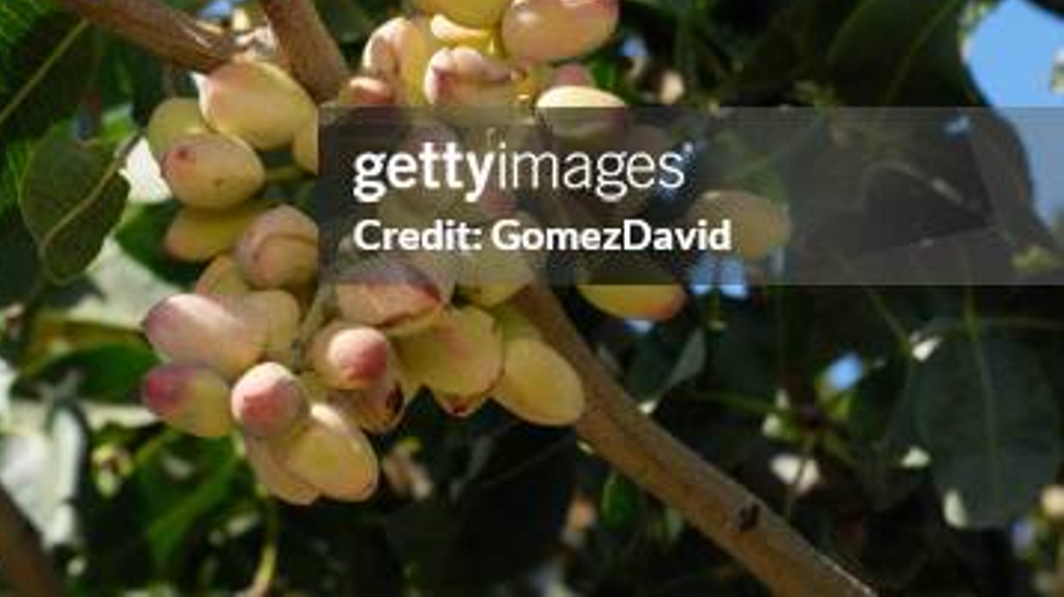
<question>What's the range from the camera to the unripe green pistachio near <206, 334>, in inches?</question>
<answer>26.2</answer>
<question>Which would the camera see as farther away: the cluster of pistachio nuts near <417, 307> or the point at <934, 363>?</question>
<answer>point at <934, 363></answer>
<question>How far from the camera would you say the point at <928, 28> is, in inches?</question>
<answer>33.3</answer>
<question>How do the point at <857, 75> and the point at <527, 212> compare, which is closer to the camera?</question>
<answer>point at <527, 212></answer>
